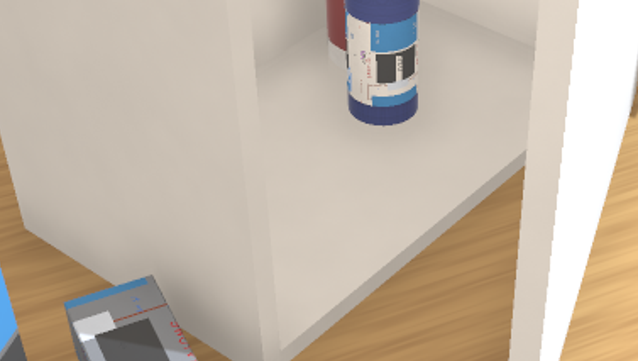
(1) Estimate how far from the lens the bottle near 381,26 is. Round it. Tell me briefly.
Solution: The bottle near 381,26 sits about 0.76 meters away.
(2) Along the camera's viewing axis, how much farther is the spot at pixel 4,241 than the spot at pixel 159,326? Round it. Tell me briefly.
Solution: The gap is 0.12 meters.
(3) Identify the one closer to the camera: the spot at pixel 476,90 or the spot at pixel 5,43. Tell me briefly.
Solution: The closer one is the spot at pixel 5,43.
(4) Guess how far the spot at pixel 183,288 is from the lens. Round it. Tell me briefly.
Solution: Close to 0.66 meters.
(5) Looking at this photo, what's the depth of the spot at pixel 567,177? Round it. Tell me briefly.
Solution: 0.51 meters from the camera.
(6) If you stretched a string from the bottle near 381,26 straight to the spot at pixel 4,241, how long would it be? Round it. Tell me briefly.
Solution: It comes to 0.26 meters.
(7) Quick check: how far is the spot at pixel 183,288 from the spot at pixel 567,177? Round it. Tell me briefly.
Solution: About 0.24 meters, straight-line.
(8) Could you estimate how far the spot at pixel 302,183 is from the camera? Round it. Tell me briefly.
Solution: Looks like 0.76 meters.
